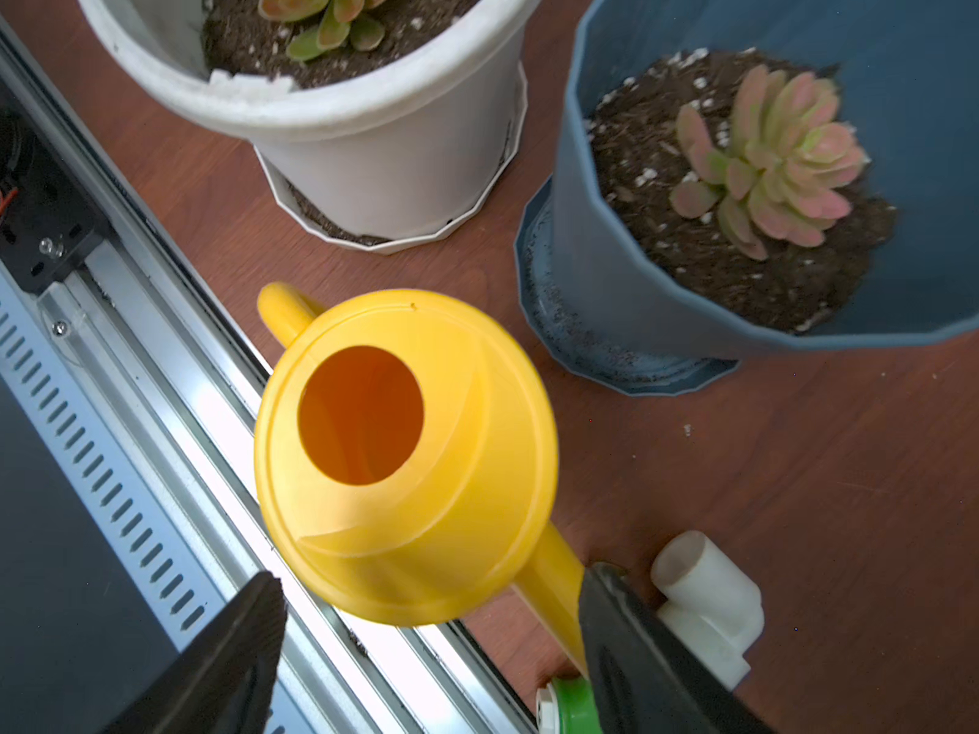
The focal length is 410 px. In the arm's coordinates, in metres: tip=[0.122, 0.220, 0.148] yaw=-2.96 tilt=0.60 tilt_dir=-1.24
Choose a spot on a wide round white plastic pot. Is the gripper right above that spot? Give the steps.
Wide round white plastic pot: at (388, 144)
Going straight down, the gripper lands at: (441, 578)
Offset right in the image: about -0.021 m
Offset up in the image: about 0.127 m
Image right, in the arm's axes = (cos(yaw), sin(yaw)) = (cos(-2.96), sin(-2.96)) = (-0.984, -0.181)
Image up, in the arm's axes = (-sin(yaw), cos(yaw)) = (0.181, -0.984)
Move = offset right * image right + offset up * image up = -0.021 * (-0.984, -0.181) + 0.127 * (0.181, -0.984) = (0.044, -0.121) m
Target = tip + move = (0.122, 0.220) + (0.044, -0.121) = (0.166, 0.099) m
Length of the move = sqrt(0.044^2 + (-0.121)^2) = 0.129 m
Lined up (within 0.02 m)? 0.129 >= 0.02, so no
